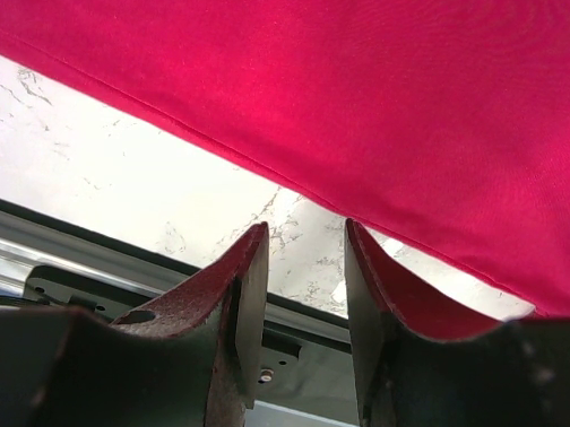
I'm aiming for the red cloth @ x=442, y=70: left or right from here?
Right, that's it.
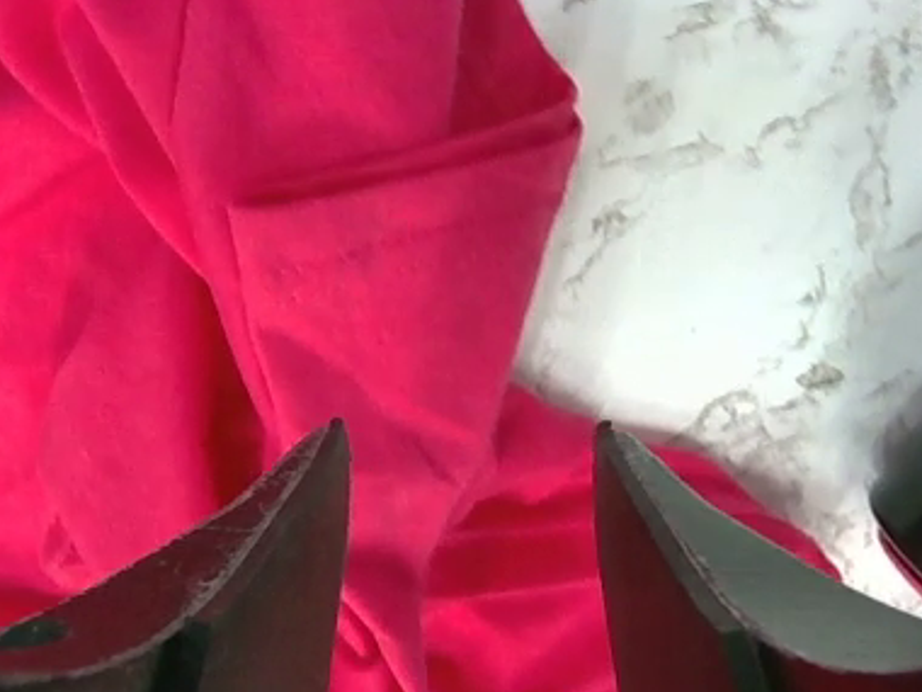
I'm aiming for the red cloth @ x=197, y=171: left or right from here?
Left, that's it.
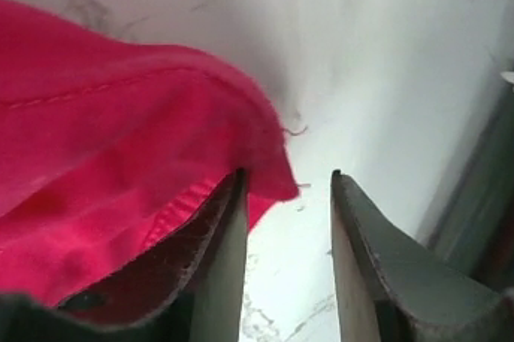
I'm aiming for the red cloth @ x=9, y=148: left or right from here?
Left, that's it.
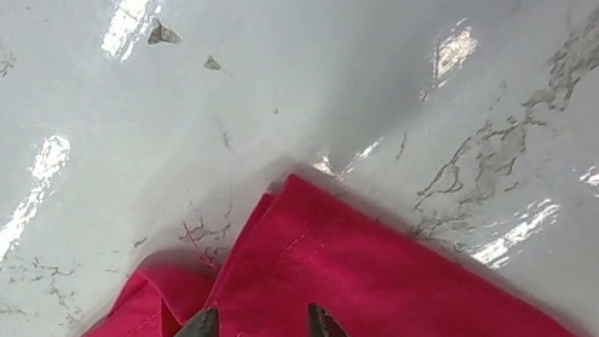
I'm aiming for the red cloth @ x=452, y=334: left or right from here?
Right, that's it.
